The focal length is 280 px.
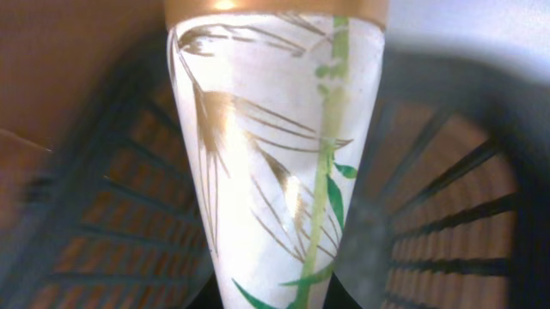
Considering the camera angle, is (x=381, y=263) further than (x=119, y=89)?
Yes

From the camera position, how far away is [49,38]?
0.244m

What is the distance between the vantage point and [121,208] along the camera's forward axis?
0.819ft

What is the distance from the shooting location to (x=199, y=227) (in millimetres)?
376

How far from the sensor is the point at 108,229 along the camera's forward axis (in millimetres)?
243

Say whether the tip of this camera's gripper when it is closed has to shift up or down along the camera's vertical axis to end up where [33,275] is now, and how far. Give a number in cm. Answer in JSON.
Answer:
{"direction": "down", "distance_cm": 5.0}

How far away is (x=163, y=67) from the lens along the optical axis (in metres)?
0.235

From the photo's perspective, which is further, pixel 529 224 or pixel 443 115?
pixel 443 115

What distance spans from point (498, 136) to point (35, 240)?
0.300 m

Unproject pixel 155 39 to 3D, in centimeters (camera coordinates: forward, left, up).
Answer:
(21.6, 9.3, 9.1)

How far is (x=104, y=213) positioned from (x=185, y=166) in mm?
100

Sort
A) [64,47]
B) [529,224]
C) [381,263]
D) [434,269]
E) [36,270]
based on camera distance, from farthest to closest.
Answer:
[381,263], [64,47], [434,269], [36,270], [529,224]

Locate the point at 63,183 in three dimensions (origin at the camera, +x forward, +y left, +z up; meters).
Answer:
(0.193, 0.149, -0.020)

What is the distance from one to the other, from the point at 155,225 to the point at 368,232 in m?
0.259

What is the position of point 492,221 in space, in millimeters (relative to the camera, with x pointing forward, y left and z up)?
(170, -133, -41)

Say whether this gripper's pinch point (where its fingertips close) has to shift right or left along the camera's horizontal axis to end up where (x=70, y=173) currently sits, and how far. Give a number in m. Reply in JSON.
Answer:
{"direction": "left", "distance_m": 0.145}

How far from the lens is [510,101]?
150 mm

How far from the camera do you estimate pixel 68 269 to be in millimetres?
217

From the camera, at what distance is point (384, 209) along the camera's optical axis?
1.163 feet

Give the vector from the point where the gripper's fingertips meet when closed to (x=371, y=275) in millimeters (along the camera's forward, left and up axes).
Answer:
(250, -120, -116)

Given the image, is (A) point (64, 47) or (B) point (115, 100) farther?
(A) point (64, 47)

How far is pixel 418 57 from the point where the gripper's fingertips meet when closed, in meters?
0.146

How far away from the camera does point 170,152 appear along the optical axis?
0.286 meters

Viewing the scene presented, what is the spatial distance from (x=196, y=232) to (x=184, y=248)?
0.026 meters

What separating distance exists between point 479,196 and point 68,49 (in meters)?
0.361

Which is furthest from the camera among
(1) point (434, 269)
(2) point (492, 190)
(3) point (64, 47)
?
(3) point (64, 47)

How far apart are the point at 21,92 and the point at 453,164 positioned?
0.356 meters
